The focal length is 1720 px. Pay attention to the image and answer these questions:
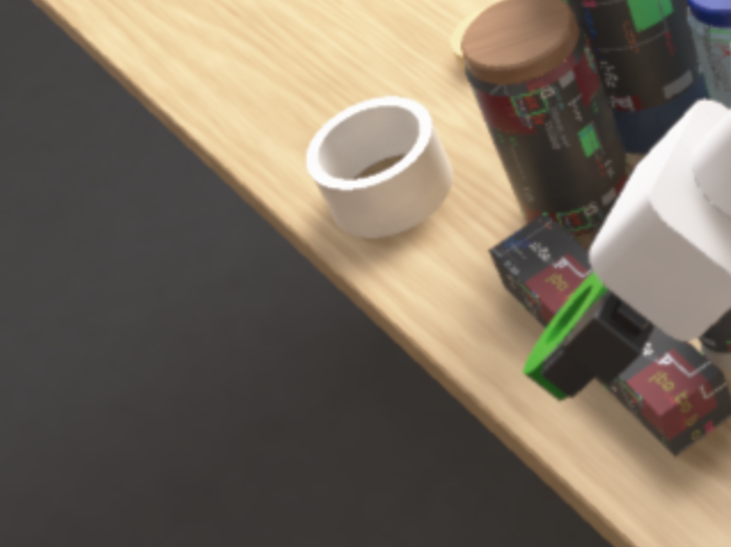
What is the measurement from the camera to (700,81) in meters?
1.129

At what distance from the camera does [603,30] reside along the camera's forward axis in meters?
1.083

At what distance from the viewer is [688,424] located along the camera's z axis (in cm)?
96.0

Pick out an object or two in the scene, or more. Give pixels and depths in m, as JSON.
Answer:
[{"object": "box", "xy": [658, 378], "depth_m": 0.964}]

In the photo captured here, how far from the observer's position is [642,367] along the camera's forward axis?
97.4 centimetres

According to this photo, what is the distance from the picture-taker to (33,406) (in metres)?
2.549

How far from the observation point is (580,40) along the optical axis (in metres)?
1.046

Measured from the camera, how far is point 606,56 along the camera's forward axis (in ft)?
3.605

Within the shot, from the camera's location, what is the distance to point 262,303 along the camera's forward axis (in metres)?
2.529
